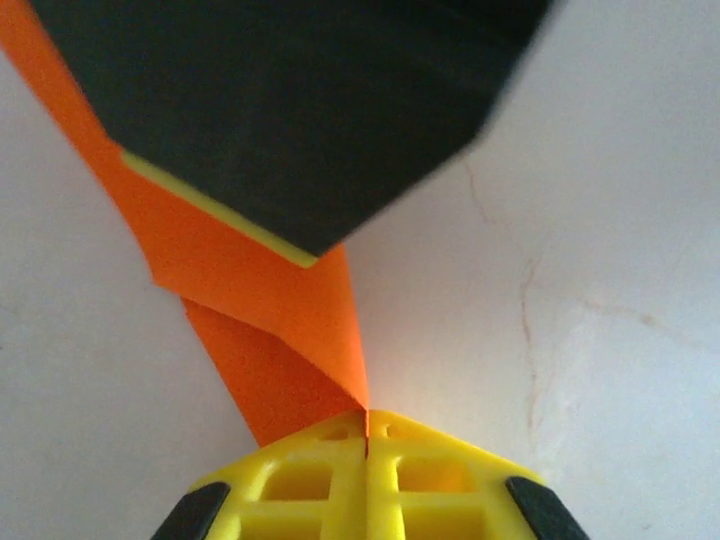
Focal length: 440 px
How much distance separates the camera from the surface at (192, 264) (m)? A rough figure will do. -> 0.11 metres
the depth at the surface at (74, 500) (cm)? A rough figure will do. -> 10 centimetres
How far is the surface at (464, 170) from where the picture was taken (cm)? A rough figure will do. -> 12 centimetres
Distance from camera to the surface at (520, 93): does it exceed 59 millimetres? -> yes
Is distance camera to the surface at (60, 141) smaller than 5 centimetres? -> no
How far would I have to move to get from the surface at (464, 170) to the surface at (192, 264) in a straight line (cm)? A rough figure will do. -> 8 centimetres
